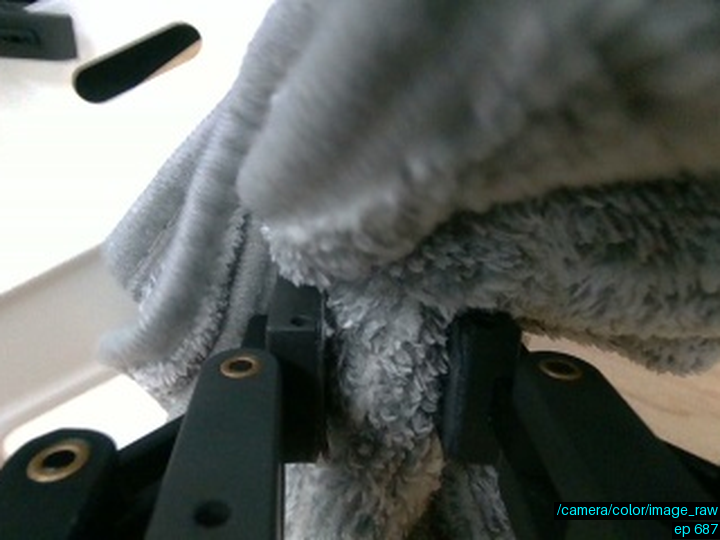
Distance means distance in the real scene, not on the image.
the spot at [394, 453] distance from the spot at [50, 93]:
29.0 cm
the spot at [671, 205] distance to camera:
6.7 cm
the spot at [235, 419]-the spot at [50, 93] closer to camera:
The spot at [235, 419]
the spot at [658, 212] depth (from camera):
6.7 cm
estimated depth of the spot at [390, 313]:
7.8 cm
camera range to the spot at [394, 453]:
8.2 cm
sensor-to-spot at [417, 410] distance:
8.1 cm
